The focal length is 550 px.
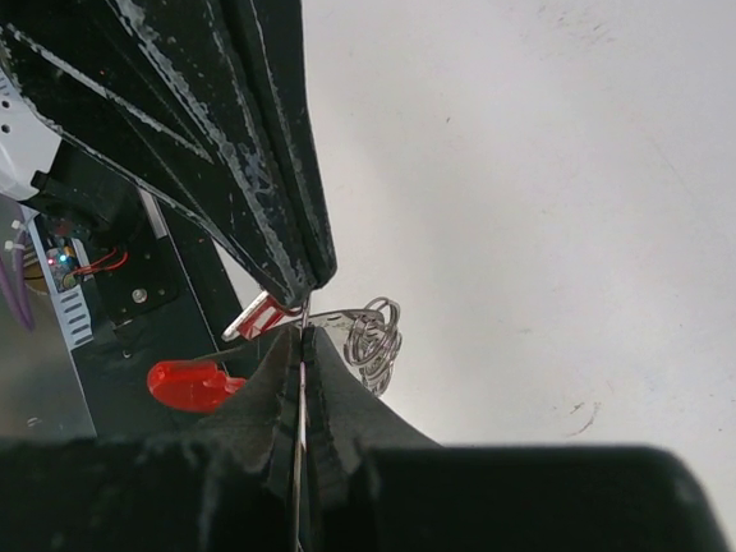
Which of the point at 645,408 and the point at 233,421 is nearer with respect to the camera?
the point at 233,421

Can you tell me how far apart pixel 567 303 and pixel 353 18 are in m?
0.38

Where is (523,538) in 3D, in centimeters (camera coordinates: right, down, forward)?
(0.8, 1.4, 3.1)

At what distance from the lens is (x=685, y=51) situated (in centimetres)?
62.5

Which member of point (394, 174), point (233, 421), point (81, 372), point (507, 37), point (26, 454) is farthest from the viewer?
point (507, 37)

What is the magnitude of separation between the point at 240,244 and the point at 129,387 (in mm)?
422

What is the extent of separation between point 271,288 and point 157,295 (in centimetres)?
41.9

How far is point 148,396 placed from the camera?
0.48 meters

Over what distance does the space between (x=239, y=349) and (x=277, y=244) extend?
0.40 meters

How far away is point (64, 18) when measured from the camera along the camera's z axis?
0.10m

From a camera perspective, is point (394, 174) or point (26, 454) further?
point (394, 174)

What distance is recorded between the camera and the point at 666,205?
571 millimetres

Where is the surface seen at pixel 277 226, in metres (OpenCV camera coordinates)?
(-0.019, -0.010, 0.112)

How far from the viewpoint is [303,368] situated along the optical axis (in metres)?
0.11

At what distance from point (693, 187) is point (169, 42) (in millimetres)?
605

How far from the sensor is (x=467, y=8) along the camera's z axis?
24.67 inches

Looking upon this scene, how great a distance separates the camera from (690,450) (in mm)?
504

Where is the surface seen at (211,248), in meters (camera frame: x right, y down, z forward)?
(-0.156, -0.027, 0.531)

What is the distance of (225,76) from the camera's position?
3.74 inches

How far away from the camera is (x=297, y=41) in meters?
0.10

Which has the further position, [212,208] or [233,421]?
[212,208]

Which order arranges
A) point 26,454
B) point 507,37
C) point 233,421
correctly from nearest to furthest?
point 26,454
point 233,421
point 507,37

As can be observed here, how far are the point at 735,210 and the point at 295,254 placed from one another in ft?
1.93
